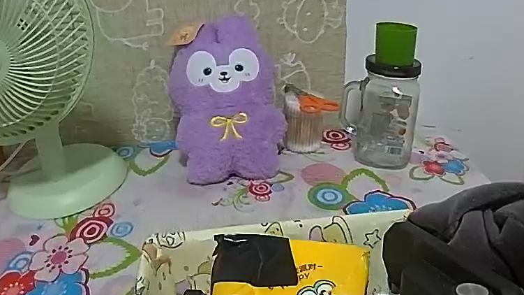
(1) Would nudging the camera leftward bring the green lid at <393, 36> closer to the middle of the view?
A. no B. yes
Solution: A. no
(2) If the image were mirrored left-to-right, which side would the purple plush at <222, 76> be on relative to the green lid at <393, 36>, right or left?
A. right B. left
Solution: A. right
